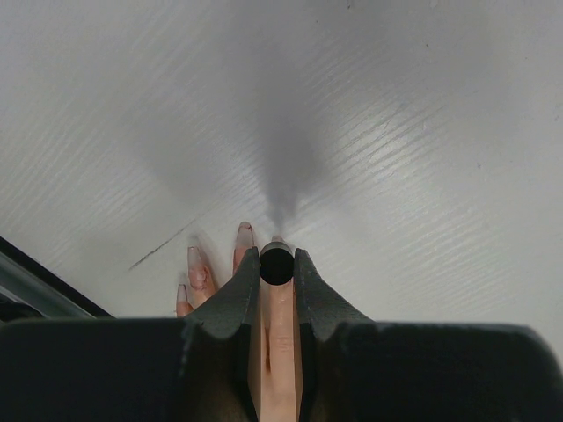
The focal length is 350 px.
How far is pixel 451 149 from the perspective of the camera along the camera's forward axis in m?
0.143

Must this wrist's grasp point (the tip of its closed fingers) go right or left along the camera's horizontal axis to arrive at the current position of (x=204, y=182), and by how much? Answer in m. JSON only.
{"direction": "left", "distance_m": 0.035}

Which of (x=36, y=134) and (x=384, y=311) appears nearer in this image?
(x=36, y=134)

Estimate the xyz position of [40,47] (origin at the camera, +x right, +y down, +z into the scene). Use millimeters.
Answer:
(-97, -67, 136)

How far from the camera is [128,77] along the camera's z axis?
0.139 m

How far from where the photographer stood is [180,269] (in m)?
0.191

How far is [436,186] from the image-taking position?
15.3 centimetres

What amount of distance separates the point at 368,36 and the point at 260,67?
4.1 centimetres

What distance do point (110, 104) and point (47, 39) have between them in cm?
3.1

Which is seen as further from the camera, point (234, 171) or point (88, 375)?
point (234, 171)

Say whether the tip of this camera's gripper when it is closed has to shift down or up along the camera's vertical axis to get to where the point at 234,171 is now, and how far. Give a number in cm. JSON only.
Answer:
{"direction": "up", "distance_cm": 3.7}

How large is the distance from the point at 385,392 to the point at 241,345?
0.038 metres

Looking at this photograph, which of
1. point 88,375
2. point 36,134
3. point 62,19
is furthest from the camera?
point 36,134

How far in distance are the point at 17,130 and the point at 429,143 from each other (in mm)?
184

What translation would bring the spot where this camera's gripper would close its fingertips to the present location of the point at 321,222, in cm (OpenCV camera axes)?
(2.0, -1.4, 1.9)

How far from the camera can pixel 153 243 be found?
184mm

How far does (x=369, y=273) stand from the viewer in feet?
0.598

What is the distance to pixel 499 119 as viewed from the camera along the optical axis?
0.135 meters

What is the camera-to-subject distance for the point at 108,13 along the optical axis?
12.8 cm

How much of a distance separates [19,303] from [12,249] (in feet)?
0.177

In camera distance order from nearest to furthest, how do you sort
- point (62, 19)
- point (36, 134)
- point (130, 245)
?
point (62, 19)
point (36, 134)
point (130, 245)

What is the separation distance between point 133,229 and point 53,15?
0.098m

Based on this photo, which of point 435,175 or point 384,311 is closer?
point 435,175

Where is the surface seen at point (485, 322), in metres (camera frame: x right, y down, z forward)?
(0.118, 0.062, 0.200)

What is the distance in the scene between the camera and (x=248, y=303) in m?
0.088

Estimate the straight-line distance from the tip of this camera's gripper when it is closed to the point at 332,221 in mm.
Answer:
34

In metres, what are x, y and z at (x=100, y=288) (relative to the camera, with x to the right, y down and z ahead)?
(-0.110, 0.044, 0.206)
